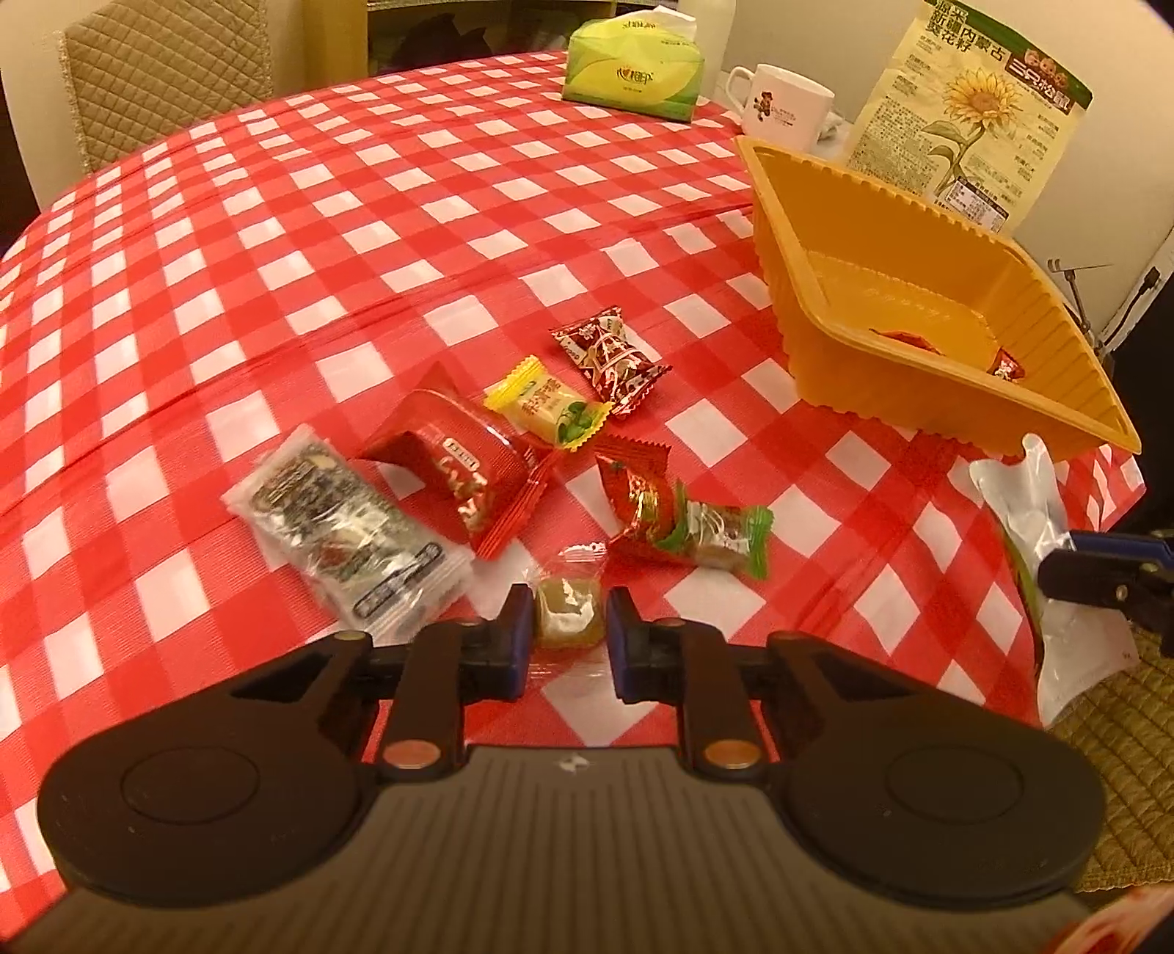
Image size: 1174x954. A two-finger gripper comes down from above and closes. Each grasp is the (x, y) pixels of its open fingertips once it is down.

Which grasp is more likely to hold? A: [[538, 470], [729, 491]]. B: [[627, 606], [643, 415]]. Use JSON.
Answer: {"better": "B", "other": "blocked"}

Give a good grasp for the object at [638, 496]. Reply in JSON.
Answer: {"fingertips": [[676, 591], [685, 440]]}

